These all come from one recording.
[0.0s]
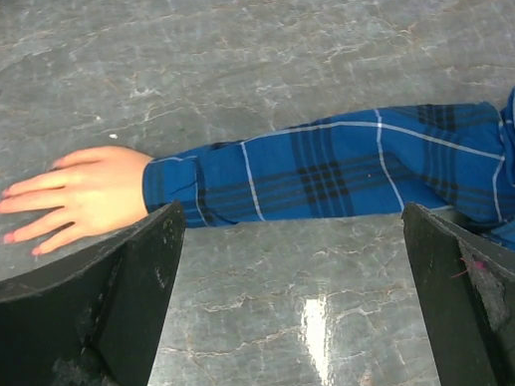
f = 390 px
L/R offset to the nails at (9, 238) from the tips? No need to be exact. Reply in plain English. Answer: 27 centimetres to the left or so.
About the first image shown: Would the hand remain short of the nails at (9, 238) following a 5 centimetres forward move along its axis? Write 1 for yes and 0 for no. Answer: 1
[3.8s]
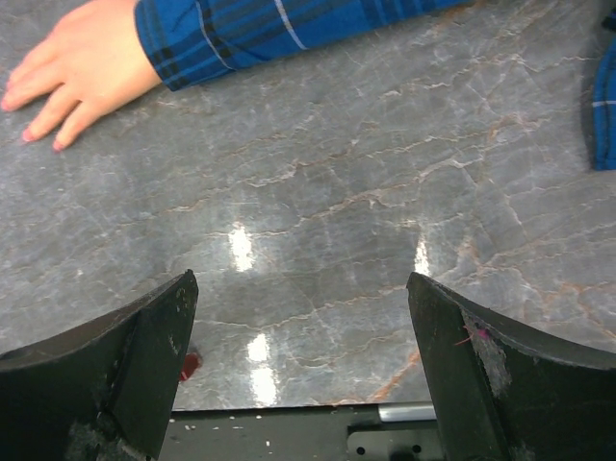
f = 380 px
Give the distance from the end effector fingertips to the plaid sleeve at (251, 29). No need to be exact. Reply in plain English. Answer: About 17 centimetres from the plaid sleeve at (251, 29).
